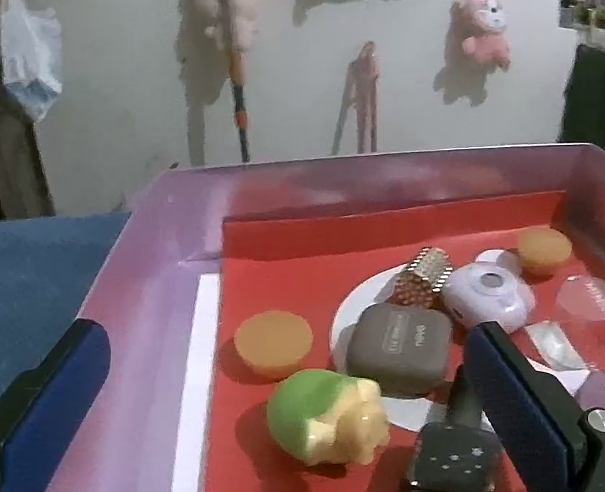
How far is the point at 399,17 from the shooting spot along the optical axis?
1.13 metres

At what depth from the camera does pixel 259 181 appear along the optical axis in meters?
0.27

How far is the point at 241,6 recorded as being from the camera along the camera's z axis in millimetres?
997

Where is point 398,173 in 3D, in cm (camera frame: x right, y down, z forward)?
(6.1, -4.5, 27.5)

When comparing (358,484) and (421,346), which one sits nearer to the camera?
(358,484)

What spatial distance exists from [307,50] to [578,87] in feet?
3.06

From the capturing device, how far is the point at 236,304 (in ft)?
0.84

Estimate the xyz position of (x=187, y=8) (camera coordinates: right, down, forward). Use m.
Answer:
(-0.315, -0.649, 1.064)

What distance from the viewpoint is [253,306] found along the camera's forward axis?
0.26 m

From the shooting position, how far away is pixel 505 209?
0.29 m

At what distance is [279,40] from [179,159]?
47.2cm

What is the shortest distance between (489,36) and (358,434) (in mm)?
1257

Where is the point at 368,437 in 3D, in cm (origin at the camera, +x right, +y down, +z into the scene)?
(2.5, 7.1, 15.3)

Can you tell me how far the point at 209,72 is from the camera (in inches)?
46.00

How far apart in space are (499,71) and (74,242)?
4.382 ft

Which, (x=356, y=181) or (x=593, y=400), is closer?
(x=593, y=400)

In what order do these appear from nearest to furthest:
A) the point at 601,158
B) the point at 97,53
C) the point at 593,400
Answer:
1. the point at 593,400
2. the point at 601,158
3. the point at 97,53

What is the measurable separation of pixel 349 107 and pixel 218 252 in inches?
42.17

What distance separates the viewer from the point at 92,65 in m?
1.12

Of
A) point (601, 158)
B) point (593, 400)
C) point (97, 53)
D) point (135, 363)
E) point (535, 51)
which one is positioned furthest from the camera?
point (535, 51)

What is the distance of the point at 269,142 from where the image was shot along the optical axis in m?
1.29

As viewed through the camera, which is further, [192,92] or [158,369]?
[192,92]

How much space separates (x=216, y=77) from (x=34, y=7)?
0.62m
